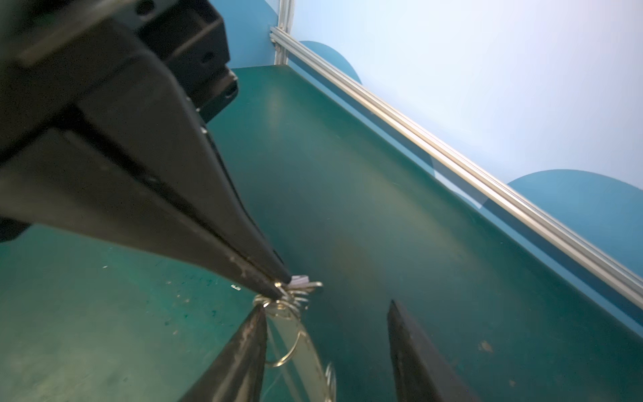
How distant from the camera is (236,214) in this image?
7.1 cm

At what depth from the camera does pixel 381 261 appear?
370 millimetres

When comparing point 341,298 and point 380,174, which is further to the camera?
point 380,174

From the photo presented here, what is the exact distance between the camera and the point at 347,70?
26.63 inches

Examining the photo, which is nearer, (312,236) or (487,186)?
(312,236)

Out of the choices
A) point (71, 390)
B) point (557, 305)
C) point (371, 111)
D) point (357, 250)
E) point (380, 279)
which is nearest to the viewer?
point (71, 390)

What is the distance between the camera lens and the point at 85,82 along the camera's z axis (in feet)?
0.170

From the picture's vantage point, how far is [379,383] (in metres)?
0.260

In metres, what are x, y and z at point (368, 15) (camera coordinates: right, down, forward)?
(0.118, -0.403, 0.578)

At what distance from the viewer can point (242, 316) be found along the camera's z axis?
0.268m

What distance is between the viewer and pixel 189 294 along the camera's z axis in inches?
10.59

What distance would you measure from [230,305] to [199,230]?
9.91 inches

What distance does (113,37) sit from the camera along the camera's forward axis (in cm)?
5.4

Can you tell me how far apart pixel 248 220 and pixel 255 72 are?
74.5cm

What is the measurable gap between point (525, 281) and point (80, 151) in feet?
1.971

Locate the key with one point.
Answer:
(301, 278)

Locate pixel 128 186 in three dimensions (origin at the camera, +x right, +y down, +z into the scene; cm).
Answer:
(-4.9, 0.1, 5.6)

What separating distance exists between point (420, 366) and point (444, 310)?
344 mm
